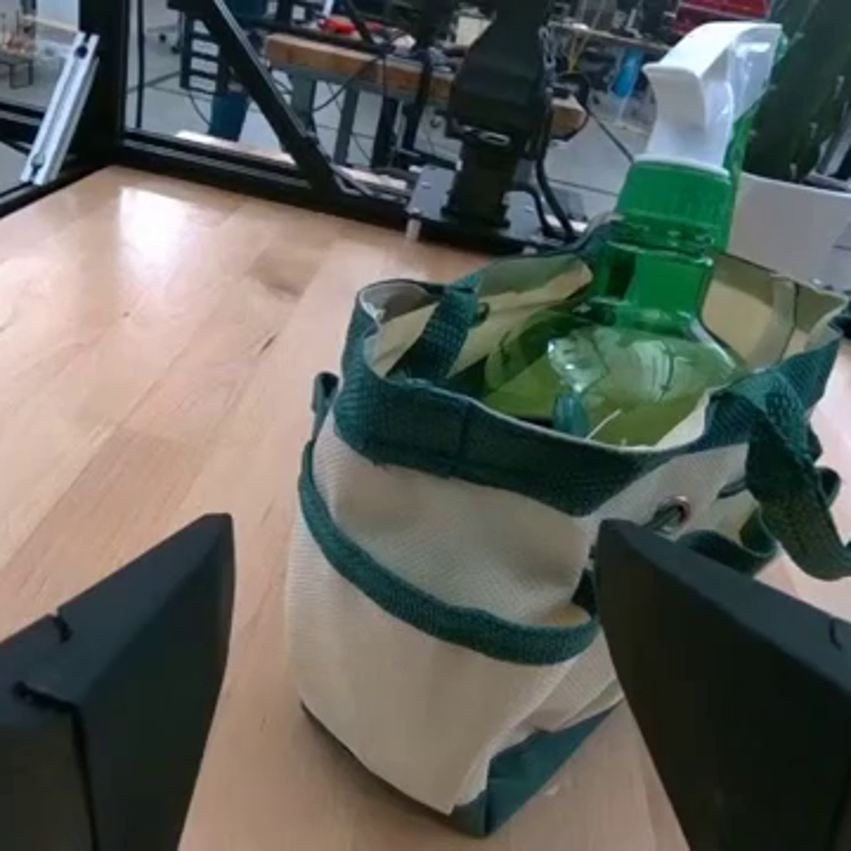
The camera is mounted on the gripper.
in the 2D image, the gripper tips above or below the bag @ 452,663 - above
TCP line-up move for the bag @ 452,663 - right: 1 centimetre and down: 6 centimetres
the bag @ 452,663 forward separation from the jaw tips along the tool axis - 5 centimetres
